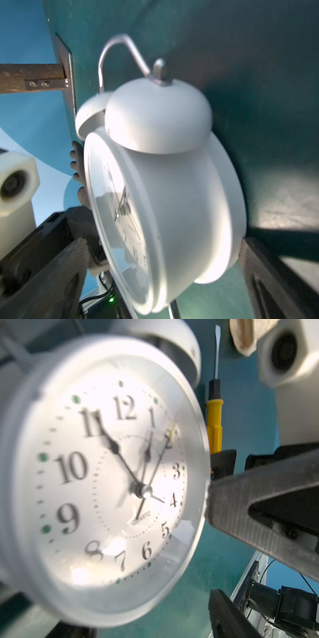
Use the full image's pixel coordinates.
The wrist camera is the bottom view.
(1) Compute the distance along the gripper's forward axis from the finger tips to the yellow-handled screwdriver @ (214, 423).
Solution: about 14.1 centimeters
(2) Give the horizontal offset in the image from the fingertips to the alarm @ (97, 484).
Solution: left: 2.3 centimeters
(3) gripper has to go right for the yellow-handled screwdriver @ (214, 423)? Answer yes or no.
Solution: yes
